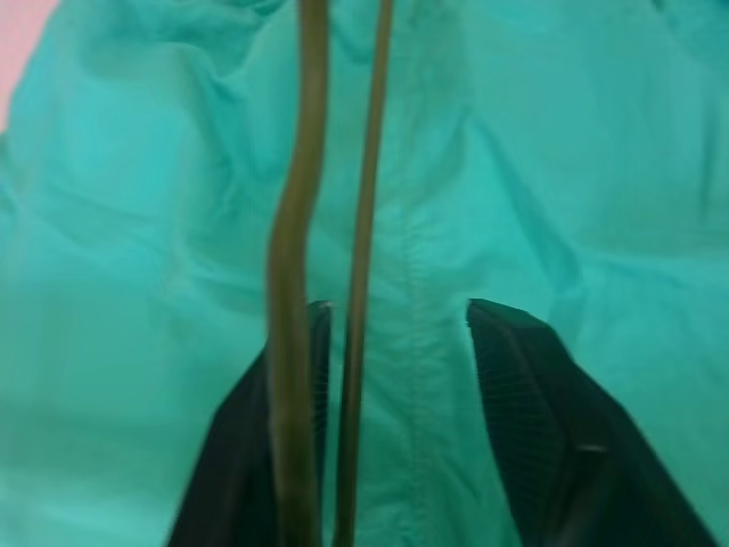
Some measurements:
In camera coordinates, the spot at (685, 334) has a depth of 4.6 inches.
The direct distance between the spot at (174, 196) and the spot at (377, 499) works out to 4.5 inches.
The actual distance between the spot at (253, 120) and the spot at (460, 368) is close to 4.6 inches.
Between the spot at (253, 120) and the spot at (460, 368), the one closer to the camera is the spot at (460, 368).
